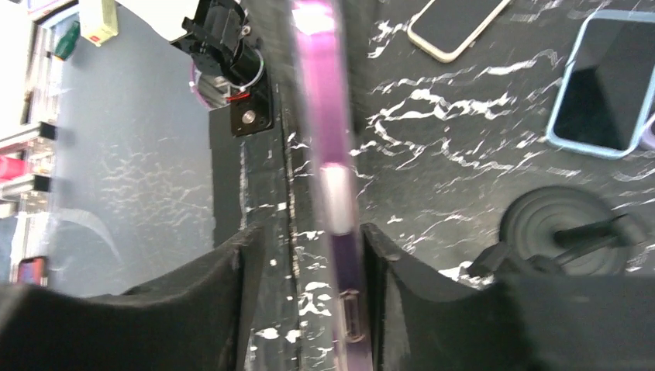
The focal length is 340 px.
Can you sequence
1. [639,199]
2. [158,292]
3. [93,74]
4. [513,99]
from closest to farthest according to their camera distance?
1. [158,292]
2. [639,199]
3. [513,99]
4. [93,74]

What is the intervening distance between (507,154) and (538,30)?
0.152 metres

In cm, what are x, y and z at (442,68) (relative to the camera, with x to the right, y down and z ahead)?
(14.3, -14.5, 41.8)

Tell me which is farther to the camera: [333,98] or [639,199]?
[639,199]

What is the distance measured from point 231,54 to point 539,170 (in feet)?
1.261

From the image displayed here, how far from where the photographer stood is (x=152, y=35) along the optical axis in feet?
2.042

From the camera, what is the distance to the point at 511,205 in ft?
1.184

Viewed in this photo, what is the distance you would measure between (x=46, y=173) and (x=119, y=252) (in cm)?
27.4

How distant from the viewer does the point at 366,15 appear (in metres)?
0.080

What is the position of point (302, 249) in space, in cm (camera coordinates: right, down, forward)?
(-3.2, 8.3, 43.5)

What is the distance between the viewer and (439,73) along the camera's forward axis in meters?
0.418

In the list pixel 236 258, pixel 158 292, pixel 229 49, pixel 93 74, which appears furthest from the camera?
pixel 93 74

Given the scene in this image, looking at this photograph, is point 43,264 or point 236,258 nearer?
point 236,258

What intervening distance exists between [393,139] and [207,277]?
1.200 ft

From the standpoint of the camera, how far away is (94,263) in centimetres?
56.1

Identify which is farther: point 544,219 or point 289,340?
point 289,340

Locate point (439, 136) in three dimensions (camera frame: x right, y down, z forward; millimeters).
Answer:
(134, -59, 403)

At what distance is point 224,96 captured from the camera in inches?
20.89

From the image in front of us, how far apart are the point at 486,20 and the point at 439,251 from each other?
0.279m

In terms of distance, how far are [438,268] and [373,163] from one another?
14.7 centimetres

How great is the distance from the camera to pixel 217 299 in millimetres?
81

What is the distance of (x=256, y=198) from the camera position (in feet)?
1.558

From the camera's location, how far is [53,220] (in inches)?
24.47
